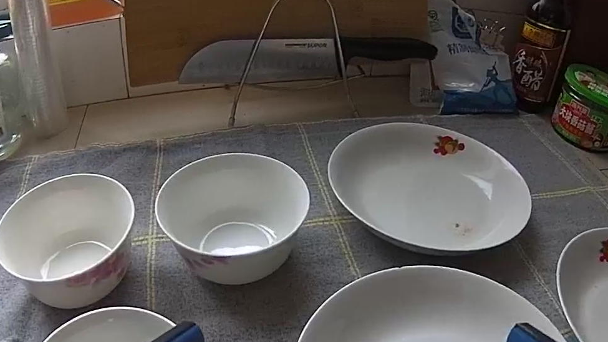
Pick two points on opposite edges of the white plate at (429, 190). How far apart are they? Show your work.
Actual size ≈ 17.9 cm
Edges: (331, 154), (526, 222)
Size in the image = √((526 − 331)² + (222 − 154)²) = 207 px
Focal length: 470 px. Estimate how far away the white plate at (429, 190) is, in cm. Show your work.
Depth = focal length × actual size ÷ size in the image = 470 × 17.9 ÷ 207 = 40.6 cm
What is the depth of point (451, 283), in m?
0.32
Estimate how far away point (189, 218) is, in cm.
33.6
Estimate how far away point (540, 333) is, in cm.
12.7
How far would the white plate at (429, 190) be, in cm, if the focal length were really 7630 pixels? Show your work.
Depth = focal length × actual size ÷ size in the image = 7630 × 17.9 ÷ 207 = 659.8 cm
